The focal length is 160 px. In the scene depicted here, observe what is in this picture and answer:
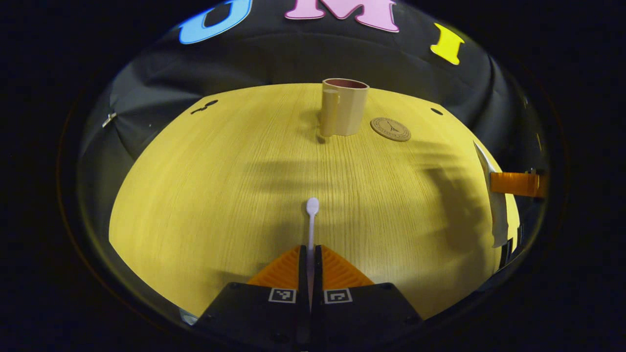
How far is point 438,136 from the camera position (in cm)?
29.8

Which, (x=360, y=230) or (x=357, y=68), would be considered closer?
(x=360, y=230)

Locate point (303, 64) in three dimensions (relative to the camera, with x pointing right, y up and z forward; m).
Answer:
(-0.032, 0.448, 0.403)

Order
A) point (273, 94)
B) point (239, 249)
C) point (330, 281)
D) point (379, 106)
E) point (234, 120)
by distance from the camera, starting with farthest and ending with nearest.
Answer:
point (273, 94)
point (379, 106)
point (234, 120)
point (239, 249)
point (330, 281)

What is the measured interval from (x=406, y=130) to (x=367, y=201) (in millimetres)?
236

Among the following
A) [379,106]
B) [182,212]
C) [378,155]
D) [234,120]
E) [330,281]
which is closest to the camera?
[330,281]

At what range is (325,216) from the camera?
0.17m

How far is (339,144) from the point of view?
0.25 m

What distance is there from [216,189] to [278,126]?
0.18 m

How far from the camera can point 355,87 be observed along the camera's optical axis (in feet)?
0.78

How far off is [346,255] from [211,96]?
75.7 centimetres

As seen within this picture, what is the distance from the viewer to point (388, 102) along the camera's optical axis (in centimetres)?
39.3

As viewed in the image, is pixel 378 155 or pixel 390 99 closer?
pixel 378 155

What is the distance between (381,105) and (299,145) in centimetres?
30.5

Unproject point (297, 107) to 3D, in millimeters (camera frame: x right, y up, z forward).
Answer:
(-37, 197, 345)

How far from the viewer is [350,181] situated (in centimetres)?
20.3

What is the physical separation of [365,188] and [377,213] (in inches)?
1.63

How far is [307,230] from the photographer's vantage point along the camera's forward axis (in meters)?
0.16

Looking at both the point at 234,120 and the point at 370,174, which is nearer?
the point at 370,174

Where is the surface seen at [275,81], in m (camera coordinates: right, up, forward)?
(-0.140, 0.417, 0.473)

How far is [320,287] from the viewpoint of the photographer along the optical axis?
7.4cm

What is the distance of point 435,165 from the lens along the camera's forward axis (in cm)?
22.7

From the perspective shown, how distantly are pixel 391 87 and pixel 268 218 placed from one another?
0.65 m
